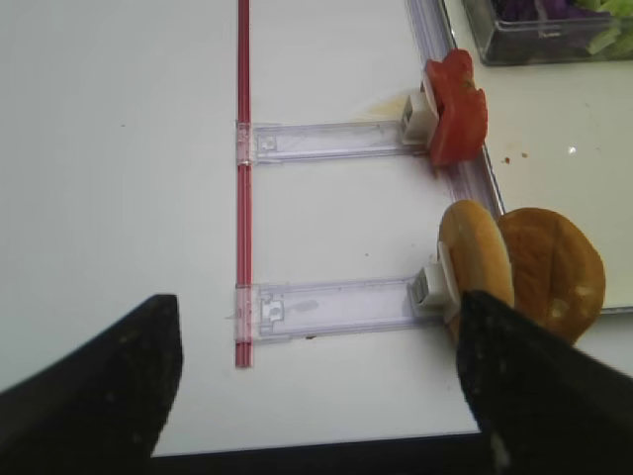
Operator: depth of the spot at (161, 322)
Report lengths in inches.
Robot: 4
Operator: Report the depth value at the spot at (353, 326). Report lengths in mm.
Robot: 325
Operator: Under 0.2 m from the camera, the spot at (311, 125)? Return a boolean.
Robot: False
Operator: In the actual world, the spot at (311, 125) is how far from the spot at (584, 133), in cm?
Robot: 22
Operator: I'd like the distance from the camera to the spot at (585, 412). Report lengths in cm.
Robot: 7
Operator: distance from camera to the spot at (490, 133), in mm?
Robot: 399
